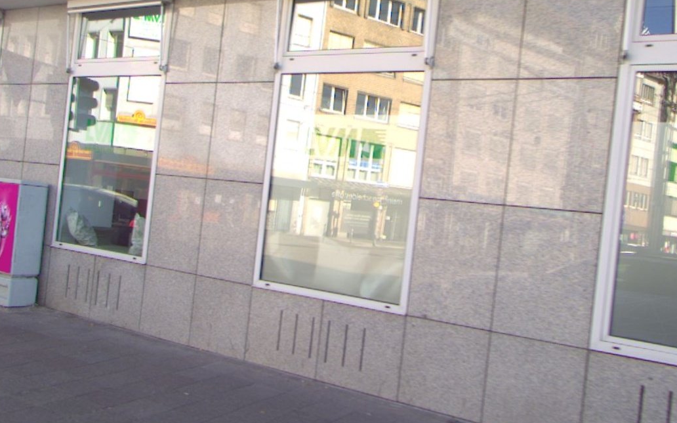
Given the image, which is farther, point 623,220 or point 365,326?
point 365,326

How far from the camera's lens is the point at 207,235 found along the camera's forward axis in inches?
233

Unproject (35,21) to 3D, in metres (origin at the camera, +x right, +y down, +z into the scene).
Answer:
(-3.48, -2.10, 7.44)

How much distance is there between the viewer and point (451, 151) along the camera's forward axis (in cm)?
480

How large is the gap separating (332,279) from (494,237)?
4.57 ft

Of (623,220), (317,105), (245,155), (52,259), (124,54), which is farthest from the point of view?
(124,54)

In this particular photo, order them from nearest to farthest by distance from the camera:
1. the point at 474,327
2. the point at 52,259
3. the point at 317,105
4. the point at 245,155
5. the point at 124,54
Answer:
the point at 474,327 → the point at 245,155 → the point at 317,105 → the point at 52,259 → the point at 124,54

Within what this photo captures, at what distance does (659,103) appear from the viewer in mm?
7967

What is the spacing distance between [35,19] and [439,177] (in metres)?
5.31

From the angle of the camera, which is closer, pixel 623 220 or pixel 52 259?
pixel 623 220

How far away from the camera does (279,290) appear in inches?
216

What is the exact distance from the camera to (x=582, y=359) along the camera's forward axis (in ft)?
13.9

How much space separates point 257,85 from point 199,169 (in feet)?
3.13

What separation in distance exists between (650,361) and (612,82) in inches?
68.5

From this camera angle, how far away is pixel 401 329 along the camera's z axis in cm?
489

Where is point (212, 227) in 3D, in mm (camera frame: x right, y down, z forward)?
(-1152, 143, 5904)

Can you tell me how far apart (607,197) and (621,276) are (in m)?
0.50

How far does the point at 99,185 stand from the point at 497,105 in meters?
4.87

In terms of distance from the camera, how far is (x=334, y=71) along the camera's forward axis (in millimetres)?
5358

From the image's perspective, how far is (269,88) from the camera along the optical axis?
18.6ft

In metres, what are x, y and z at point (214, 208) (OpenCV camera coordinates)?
(-1.13, -0.02, 5.90)

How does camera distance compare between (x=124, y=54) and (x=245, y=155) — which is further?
(x=124, y=54)

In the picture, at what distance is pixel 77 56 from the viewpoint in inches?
276
